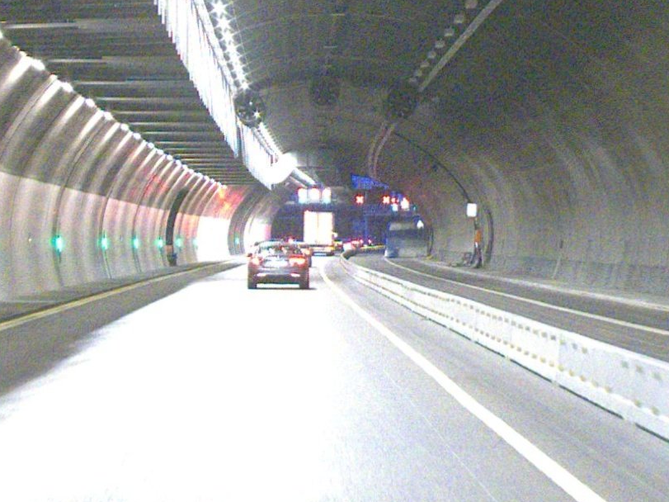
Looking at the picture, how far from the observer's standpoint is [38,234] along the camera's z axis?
70621 millimetres

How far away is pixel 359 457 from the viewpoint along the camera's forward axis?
1933cm

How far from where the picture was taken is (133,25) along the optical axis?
50145mm

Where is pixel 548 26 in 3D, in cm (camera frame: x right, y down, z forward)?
(565, -592, 7491)

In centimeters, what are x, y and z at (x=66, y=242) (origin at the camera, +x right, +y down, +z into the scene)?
(-744, -25, 7835)

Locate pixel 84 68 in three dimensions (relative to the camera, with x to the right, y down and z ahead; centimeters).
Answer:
(-549, -398, 6212)

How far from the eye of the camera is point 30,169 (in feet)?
217

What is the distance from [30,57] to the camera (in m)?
54.1

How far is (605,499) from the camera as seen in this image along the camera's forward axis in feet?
52.9

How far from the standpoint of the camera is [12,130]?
59.4m

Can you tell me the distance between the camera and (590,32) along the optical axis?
230 feet

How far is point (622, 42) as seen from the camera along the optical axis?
6826cm
